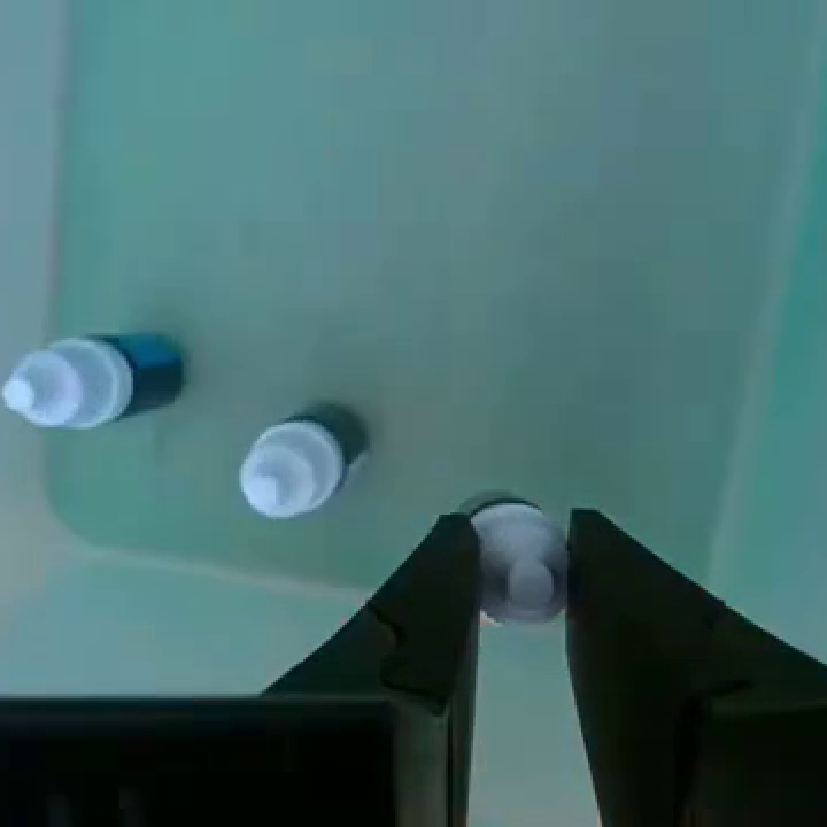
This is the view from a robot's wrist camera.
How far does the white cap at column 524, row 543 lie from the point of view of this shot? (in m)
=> About 0.105 m from the camera.
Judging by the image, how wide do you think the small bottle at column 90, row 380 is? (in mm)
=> Best guess: 18 mm.
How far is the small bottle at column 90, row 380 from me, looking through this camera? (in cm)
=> The depth is 14.2 cm.
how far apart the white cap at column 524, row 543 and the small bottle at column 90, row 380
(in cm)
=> The distance is about 9.2 cm.
